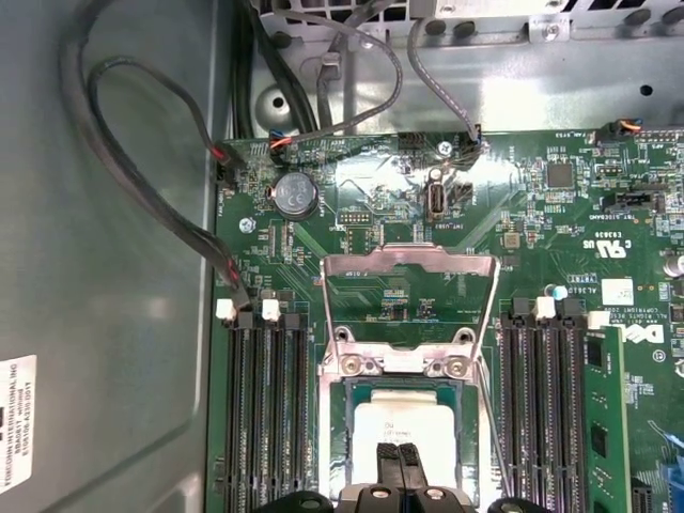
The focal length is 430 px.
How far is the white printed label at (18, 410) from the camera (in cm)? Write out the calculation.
Real span ≈ 3.0 cm
Opposite edges: (18, 358), (18, 484)
Span in pixels = 484 − 358 = 126 px
Distance from the camera = focal length × real span ÷ span in pixels = 430 × 3.0 ÷ 126 = 10.2 cm
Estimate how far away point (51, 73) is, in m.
0.109
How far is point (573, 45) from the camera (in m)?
0.213
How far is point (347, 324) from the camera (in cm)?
19.6
